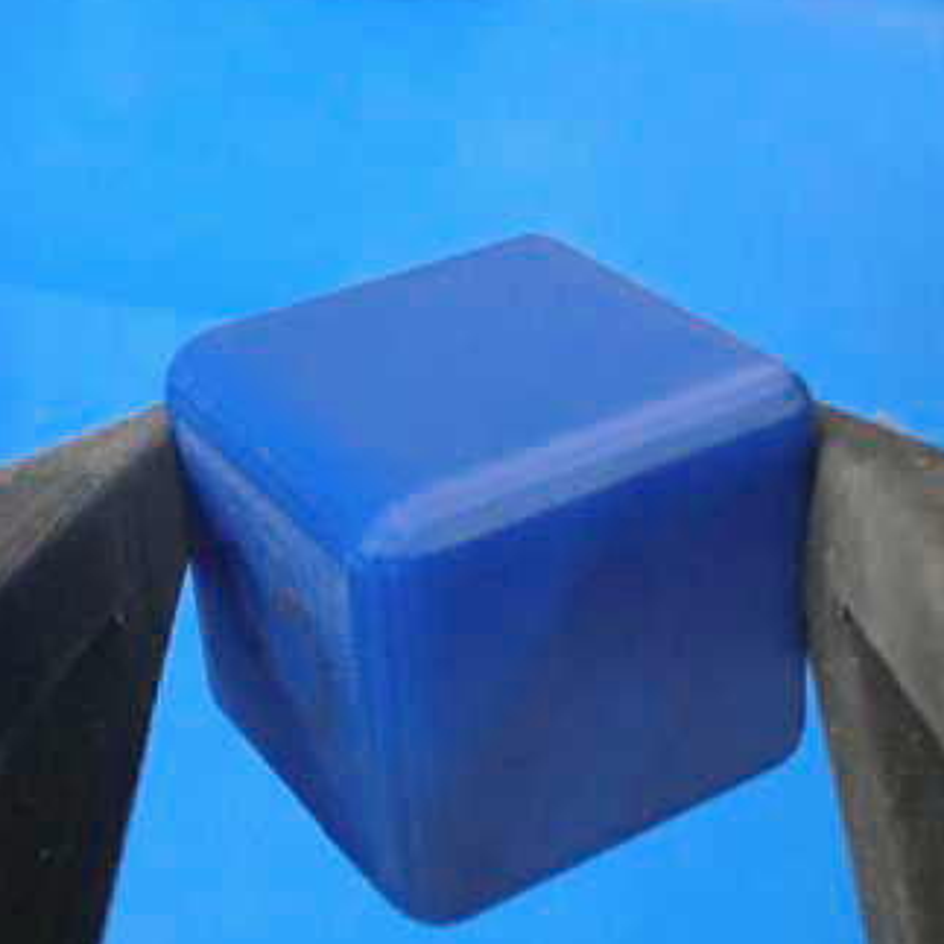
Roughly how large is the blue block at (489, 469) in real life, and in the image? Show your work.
Physical size ≈ 4.9 cm
Opposite edges: (430, 263), (601, 853)
Size in the image = √((601 - 430)² + (853 - 263)²) = 614 px
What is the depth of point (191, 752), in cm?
47.7
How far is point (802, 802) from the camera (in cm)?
50.5
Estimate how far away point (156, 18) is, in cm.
62.9
